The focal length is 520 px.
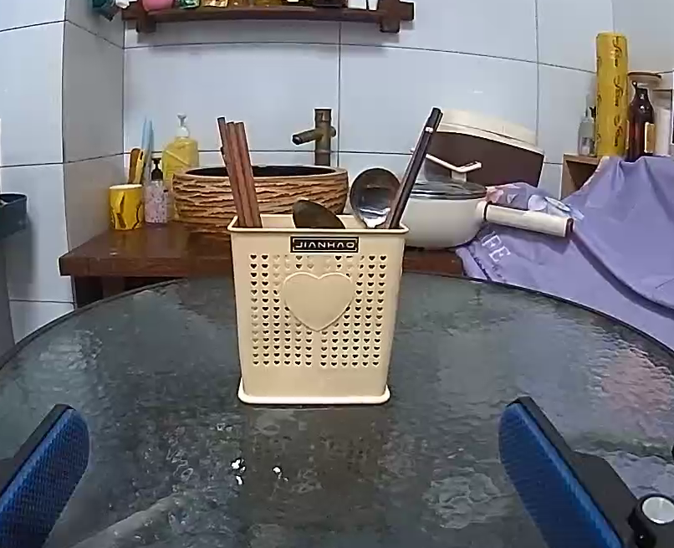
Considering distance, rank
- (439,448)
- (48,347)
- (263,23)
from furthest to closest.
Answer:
(263,23), (48,347), (439,448)

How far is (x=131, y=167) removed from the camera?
1.26 metres

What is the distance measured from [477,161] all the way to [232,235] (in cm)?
89.4

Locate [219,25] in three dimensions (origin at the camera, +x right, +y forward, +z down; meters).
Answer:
(-0.308, 1.243, -0.669)

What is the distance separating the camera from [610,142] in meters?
1.25

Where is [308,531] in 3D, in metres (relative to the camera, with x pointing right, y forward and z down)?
(-0.015, 0.286, 0.158)

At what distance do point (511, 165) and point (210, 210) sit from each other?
0.71 metres

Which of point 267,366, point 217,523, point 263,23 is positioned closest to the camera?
point 217,523

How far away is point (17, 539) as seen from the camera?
71 mm

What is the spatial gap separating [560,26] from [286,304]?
140.2cm

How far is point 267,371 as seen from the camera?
43.1 centimetres

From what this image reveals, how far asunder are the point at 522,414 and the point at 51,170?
1.05 meters

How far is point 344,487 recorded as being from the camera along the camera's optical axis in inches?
13.04

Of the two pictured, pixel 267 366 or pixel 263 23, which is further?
pixel 263 23

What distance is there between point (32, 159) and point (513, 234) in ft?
3.27

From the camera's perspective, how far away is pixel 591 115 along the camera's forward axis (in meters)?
1.35

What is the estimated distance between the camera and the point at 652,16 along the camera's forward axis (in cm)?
113.8

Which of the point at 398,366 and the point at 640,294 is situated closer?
the point at 398,366

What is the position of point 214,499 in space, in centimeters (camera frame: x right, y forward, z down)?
(-7.9, 31.1, 15.0)

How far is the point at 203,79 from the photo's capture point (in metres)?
1.28

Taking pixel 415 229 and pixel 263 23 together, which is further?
pixel 263 23

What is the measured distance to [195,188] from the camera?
3.197 feet

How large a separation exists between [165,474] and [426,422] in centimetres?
21.4
